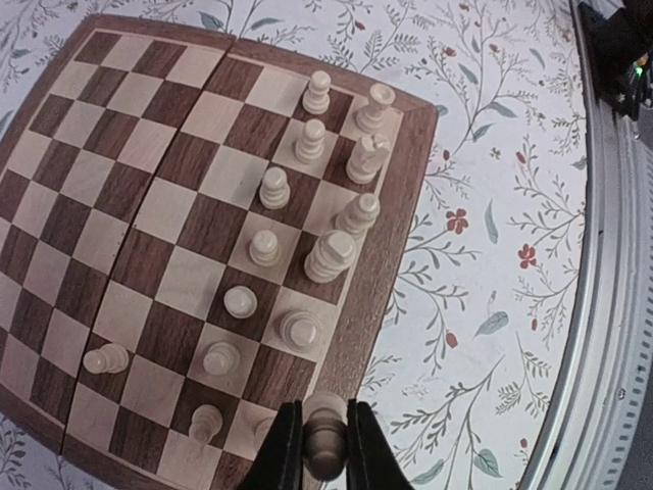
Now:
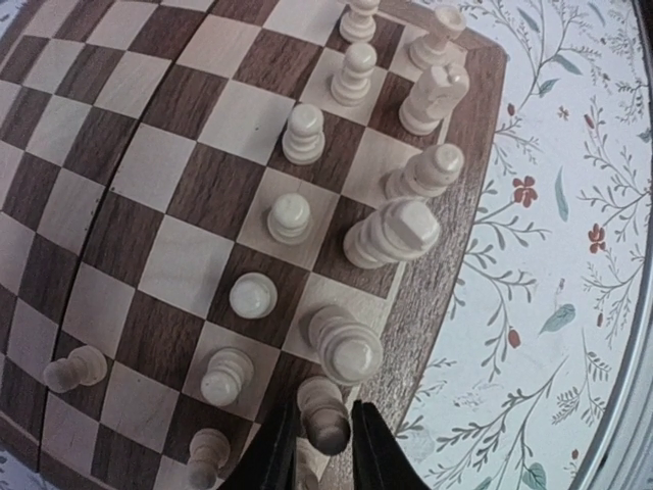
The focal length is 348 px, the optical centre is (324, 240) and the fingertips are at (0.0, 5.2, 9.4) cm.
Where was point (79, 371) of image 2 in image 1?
[108, 361]
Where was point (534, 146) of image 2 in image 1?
[466, 184]
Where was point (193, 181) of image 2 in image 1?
[195, 221]
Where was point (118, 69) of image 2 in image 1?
[135, 133]
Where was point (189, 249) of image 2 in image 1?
[193, 270]
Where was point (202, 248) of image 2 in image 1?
[203, 270]
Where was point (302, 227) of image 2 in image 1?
[273, 253]
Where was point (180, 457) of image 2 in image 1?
[183, 430]
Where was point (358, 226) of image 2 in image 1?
[313, 252]
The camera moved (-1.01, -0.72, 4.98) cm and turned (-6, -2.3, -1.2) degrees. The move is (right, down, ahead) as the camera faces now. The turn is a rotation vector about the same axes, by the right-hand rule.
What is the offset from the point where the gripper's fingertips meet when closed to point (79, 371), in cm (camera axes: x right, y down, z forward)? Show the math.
In image 1: (108, 361)
Lens distortion: too large to triangulate
Estimated depth ≈ 9.9 cm
Right of the camera ≈ -9.0 cm
Down from the camera ≈ 4.8 cm
Offset = (right, down, depth) − fingertips = (-9.0, 4.8, 9.9) − (0.0, 5.2, 9.4) = (-9.0, -0.4, 0.5) cm
Would the fingertips close on that exact spot? no
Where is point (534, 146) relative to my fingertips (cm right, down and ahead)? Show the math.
In image 1: (466, 184)
Lens distortion: too large to triangulate
Estimated depth ≈ 16.9 cm
Right of the camera ≈ 12.0 cm
Down from the camera ≈ -5.4 cm
Offset = (right, down, depth) − fingertips = (12.0, -5.4, 16.9) − (0.0, 5.2, 9.4) = (12.0, -10.6, 7.5) cm
Would the fingertips close on that exact spot? no
